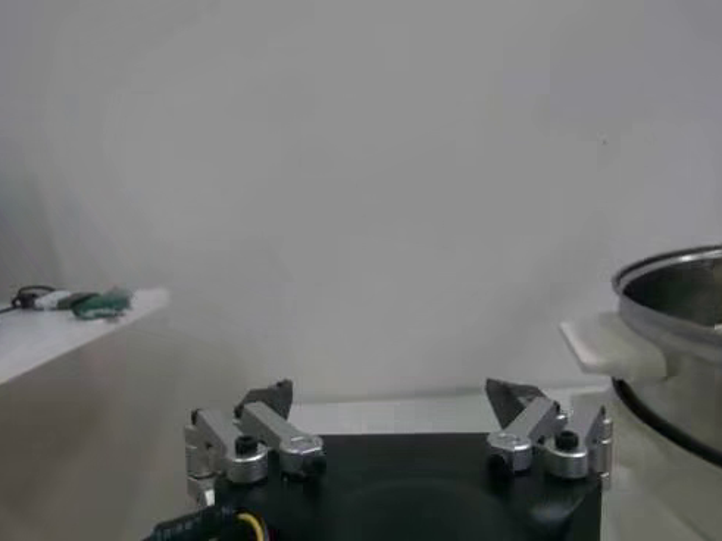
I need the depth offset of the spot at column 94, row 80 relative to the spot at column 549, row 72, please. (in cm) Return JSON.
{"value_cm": 9.0}
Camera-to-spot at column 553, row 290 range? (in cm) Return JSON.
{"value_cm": 64.8}
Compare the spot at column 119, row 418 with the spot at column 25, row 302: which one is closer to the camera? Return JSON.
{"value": "spot at column 25, row 302"}
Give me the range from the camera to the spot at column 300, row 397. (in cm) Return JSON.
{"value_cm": 73.0}
